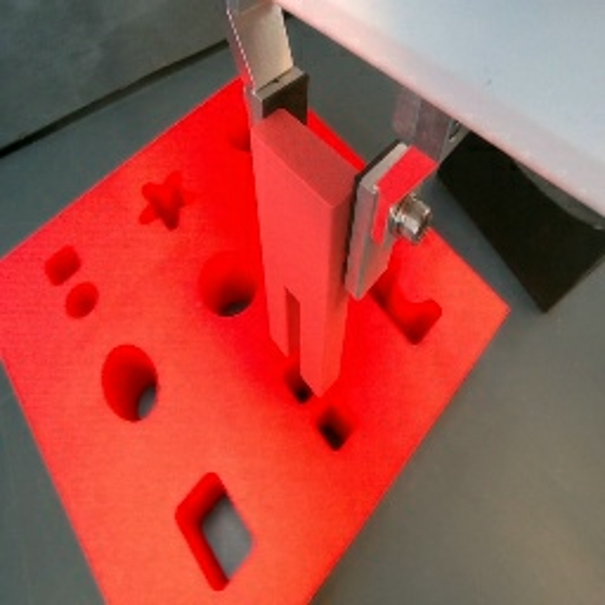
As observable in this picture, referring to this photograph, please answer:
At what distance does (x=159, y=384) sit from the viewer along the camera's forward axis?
199 millimetres

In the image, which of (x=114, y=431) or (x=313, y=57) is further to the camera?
(x=313, y=57)

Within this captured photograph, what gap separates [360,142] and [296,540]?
253mm

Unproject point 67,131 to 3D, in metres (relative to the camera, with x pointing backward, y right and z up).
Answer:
(-0.337, -0.210, 0.120)

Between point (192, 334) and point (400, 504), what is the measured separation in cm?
14.5

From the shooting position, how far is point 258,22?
11.6 centimetres

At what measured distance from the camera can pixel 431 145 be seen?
98 millimetres

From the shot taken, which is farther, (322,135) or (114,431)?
(322,135)

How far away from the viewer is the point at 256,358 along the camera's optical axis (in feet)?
0.669

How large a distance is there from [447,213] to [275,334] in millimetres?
189

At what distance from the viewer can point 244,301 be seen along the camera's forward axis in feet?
0.861

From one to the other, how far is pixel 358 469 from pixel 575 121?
0.492ft

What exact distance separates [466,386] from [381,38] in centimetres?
21.4

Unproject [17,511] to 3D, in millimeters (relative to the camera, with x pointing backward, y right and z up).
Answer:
(-223, -169, -94)

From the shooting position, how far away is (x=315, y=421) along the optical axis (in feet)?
0.637

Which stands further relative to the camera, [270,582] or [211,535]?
[211,535]

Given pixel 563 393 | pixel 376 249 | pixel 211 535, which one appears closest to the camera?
pixel 376 249

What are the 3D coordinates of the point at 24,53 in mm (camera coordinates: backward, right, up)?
(-315, -232, 162)

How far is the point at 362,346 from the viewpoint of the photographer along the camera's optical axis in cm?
20.6

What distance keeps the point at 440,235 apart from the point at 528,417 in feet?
0.382

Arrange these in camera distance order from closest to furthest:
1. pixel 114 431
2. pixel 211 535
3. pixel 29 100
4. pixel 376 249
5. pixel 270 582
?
pixel 376 249
pixel 270 582
pixel 114 431
pixel 211 535
pixel 29 100

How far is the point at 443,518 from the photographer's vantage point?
22.0 centimetres

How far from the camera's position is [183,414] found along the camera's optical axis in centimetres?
19.3
